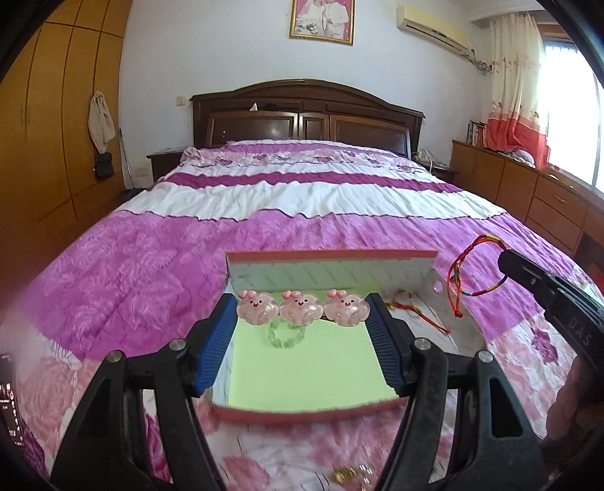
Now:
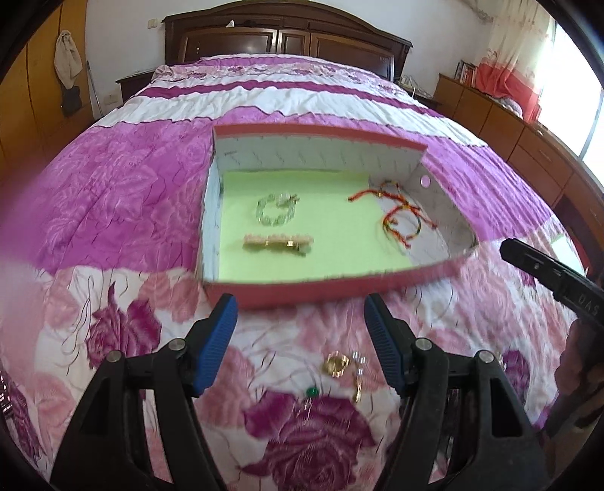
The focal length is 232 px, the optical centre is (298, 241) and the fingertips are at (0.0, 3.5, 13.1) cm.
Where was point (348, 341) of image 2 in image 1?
[358, 455]
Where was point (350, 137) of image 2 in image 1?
[359, 257]
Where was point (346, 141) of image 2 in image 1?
[355, 261]
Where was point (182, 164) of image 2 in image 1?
[207, 276]
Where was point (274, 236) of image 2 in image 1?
[284, 359]
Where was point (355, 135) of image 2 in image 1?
[363, 255]
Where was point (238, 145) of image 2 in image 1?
[251, 270]
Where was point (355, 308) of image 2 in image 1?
[367, 426]
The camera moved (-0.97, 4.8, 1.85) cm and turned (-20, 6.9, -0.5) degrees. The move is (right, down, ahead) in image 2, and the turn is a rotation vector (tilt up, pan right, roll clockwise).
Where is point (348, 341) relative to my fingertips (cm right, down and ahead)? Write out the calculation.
Match in image 1: (358, 455)
Lens distortion: too large to triangulate
Estimated depth ≈ 17.1 cm
Right of the camera ≈ 4.1 cm
Down from the camera ≈ 8.0 cm
From the fingertips = (right, down, depth) - fingertips = (4.1, 8.0, 17.1) - (0.0, 3.5, 13.1) = (4.1, 4.5, 4.0) cm
Between the fingers? no
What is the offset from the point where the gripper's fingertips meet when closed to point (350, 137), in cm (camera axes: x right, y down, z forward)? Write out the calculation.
Match in image 1: (359, 257)
Lens distortion: too large to triangulate
Estimated depth ≈ 24.5 cm
Right of the camera ≈ 6.1 cm
Down from the camera ≈ -12.1 cm
From the fingertips = (right, down, depth) - fingertips = (6.1, -12.1, 24.5) - (0.0, 3.5, 13.1) = (6.1, -15.6, 11.4) cm
Between the fingers? no
